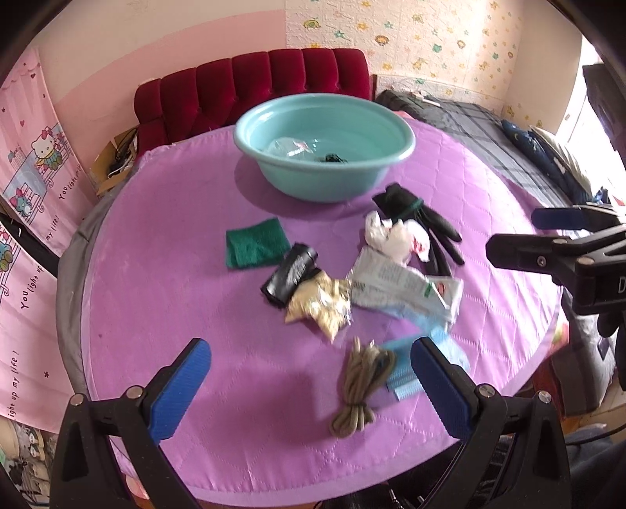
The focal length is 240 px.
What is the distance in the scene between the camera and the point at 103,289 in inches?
10.31

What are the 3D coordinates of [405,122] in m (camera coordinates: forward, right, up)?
(0.312, 0.157, 0.240)

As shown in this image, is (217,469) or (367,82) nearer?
(217,469)

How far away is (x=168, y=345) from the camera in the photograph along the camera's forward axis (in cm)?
23.4

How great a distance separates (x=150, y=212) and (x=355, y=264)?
34.5cm

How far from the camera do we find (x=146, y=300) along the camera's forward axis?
26.0 cm

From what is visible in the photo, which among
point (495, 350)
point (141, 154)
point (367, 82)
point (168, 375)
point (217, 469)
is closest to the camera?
point (168, 375)

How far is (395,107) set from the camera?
1.11 meters

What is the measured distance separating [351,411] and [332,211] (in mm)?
260

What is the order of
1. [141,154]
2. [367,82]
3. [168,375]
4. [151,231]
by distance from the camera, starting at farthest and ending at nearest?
[367,82]
[141,154]
[151,231]
[168,375]

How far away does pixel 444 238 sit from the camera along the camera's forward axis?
0.27 meters

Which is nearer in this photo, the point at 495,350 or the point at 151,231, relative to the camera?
the point at 495,350

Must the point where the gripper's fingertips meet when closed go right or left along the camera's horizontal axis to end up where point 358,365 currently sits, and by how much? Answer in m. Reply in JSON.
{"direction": "right", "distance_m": 0.043}

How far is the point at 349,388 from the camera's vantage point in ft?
0.62

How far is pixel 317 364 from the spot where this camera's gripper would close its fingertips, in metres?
0.12

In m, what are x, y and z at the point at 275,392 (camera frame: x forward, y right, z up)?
(0.217, -0.033, -0.120)

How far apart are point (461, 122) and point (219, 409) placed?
5.541 ft

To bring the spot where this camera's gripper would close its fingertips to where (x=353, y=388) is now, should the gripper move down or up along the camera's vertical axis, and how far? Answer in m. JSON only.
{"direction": "down", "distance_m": 0.067}

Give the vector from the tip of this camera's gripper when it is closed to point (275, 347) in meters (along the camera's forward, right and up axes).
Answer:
(0.110, -0.034, -0.045)

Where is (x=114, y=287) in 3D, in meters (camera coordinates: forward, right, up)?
(0.266, -0.284, -0.024)

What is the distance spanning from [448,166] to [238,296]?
0.46m

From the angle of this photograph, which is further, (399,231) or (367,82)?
(367,82)

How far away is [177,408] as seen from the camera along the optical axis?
0.07 m

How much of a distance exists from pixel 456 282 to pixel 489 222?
0.643 feet

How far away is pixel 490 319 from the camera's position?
24.2cm

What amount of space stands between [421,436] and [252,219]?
1.130 ft

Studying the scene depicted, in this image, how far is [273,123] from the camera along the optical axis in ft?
1.23
